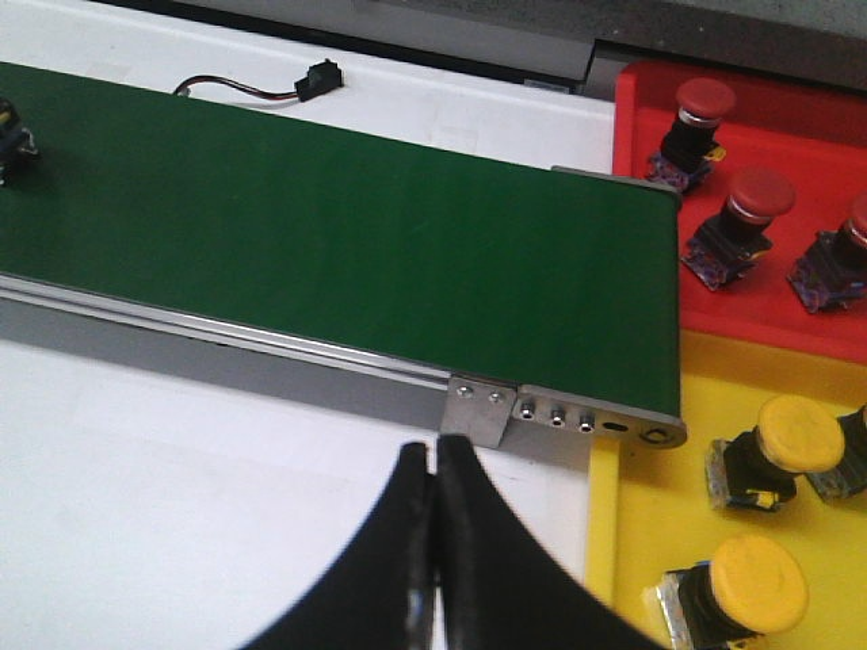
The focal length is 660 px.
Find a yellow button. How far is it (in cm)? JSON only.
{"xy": [756, 581], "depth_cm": 26.1}
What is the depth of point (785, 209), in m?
0.381
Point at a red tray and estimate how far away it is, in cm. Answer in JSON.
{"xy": [805, 132], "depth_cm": 52.8}
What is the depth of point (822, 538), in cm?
34.8
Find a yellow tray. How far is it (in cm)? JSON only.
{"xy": [654, 524], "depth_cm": 34.9}
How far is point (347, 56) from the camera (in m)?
0.561
